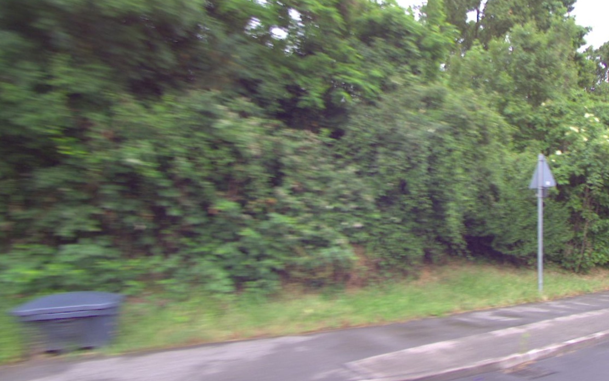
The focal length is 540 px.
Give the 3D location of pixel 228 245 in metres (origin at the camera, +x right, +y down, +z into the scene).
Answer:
(-1.28, 0.91, 9.46)

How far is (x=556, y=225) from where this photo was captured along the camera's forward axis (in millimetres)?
13884

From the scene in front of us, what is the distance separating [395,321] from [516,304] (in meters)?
3.30

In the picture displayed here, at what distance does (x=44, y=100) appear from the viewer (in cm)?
865

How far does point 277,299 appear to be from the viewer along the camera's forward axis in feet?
31.3

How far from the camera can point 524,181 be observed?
1317cm

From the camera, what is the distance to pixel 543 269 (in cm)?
1460

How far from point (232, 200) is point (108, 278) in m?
2.30

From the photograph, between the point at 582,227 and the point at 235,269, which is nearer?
the point at 235,269

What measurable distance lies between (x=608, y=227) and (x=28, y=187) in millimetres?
14712

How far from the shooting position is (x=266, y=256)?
9828 mm

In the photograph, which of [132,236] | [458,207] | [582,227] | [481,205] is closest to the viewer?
[132,236]

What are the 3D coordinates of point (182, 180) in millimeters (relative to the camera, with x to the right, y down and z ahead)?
(-2058, -138, 9630)

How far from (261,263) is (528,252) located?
7931mm

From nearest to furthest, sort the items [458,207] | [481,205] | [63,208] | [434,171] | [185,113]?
1. [185,113]
2. [63,208]
3. [434,171]
4. [458,207]
5. [481,205]

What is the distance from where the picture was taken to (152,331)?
7356 millimetres

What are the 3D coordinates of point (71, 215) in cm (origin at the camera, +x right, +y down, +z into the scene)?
(-361, 40, 893)

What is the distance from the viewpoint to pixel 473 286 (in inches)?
458

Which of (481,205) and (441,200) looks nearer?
(441,200)

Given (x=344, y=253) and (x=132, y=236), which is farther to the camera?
(x=132, y=236)

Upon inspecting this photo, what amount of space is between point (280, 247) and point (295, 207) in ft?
2.60

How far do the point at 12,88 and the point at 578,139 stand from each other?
42.4 ft

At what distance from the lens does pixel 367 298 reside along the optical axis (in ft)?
30.7
